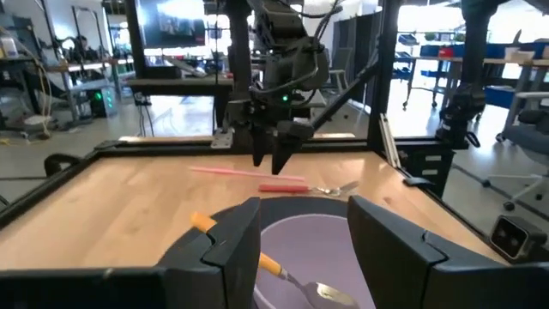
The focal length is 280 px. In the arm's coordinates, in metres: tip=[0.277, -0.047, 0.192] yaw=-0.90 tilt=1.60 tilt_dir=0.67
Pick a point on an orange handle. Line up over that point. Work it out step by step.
Orange handle: pixel (202, 222)
Where the gripper would land: below the image
Gap right in the image ≈ -0.069 m
Gap up in the image ≈ 0.095 m
Image right, in the arm's axes = (cos(yaw), sin(yaw)) = (cos(-0.90), sin(-0.90)) = (0.622, -0.783)
Image up, in the arm's axes = (-sin(yaw), cos(yaw)) = (0.783, 0.622)
Move = gap right * image right + gap up * image up = -0.069 * (0.622, -0.783) + 0.095 * (0.783, 0.622) = (0.031, 0.113) m
New position = tip + move = (0.277, -0.047) + (0.031, 0.113) = (0.308, 0.066) m
Distance to move = sqrt(0.031^2 + 0.113^2) = 0.117 m
Already lined up (within 0.02 m)? 0.117 >= 0.02, so no
